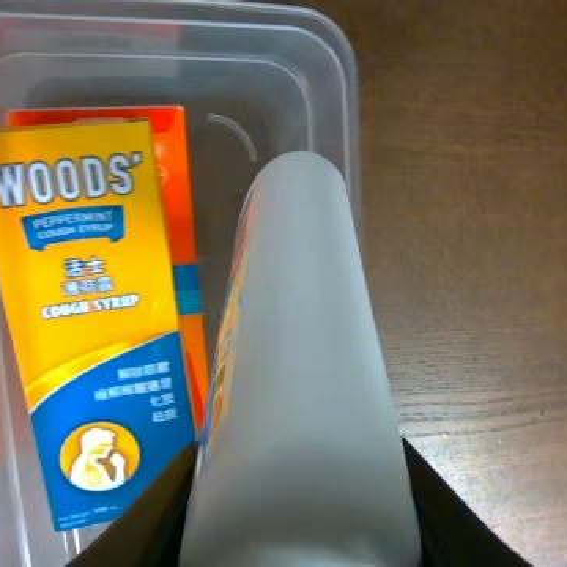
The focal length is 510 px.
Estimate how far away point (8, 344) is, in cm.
17.9
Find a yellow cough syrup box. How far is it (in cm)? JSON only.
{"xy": [66, 180], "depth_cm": 16.5}
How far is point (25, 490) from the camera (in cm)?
19.0
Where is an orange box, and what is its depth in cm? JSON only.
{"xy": [167, 117], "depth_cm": 21.0}
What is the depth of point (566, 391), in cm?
34.6
